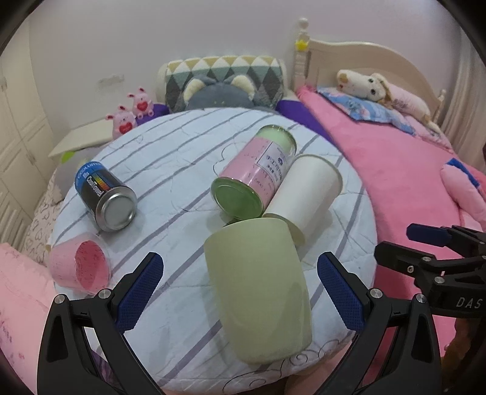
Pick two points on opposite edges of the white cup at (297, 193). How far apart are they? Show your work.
Real span: about 5.5 cm
Endpoints: (281, 183), (326, 212)
Span in pixels = sqrt((326 - 281)^2 + (212 - 183)^2) = 54 px
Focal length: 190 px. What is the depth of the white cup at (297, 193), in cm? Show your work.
Depth = focal length * real span / span in pixels = 190 * 5.5 / 54 = 19.4 cm
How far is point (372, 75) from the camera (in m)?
0.793
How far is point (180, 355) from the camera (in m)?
0.121
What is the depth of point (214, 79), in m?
0.808
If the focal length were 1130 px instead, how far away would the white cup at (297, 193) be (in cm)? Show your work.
Depth = focal length * real span / span in pixels = 1130 * 5.5 / 54 = 115.1 cm
